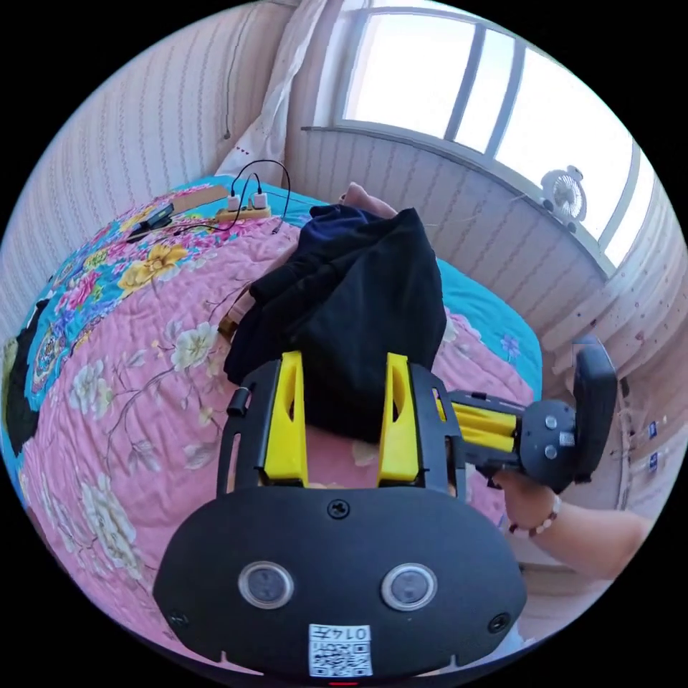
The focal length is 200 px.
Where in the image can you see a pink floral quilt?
(136, 401)

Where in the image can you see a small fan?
(566,193)

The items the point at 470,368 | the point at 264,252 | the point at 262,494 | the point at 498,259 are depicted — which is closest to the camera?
the point at 262,494

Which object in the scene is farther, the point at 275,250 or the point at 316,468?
the point at 275,250

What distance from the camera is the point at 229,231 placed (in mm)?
489

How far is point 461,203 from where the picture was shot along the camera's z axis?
737 millimetres

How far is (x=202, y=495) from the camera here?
17.7cm

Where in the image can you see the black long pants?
[358,301]

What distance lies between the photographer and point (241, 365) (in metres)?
0.249

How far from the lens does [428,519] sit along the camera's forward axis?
0.042 meters

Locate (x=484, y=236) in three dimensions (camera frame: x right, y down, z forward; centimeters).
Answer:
(68.2, -57.4, 77.2)

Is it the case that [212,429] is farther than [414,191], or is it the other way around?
[414,191]

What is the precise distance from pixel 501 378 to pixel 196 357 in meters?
0.573

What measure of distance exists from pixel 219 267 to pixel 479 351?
61.3 cm

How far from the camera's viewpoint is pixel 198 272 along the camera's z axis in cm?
37.8

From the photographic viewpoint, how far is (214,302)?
1.110ft

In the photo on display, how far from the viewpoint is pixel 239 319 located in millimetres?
261

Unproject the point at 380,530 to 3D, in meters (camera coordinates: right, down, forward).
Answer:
(0.009, 0.047, 0.040)

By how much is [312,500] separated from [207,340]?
1.119 ft

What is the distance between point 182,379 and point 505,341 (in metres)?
0.674
